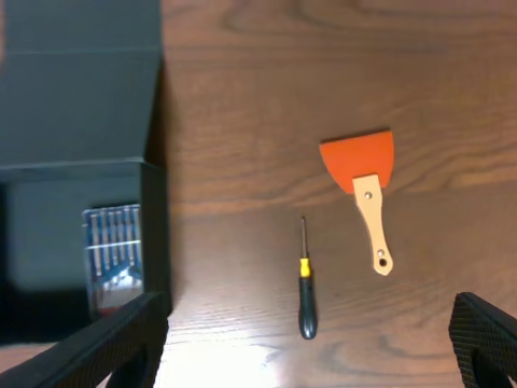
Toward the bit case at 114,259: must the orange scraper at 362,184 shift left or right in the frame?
left
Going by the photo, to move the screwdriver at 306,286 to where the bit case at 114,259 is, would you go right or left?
left
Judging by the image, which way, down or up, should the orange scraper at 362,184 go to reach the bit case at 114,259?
down
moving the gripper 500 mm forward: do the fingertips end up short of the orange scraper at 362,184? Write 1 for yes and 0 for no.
0
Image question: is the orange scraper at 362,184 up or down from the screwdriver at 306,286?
up
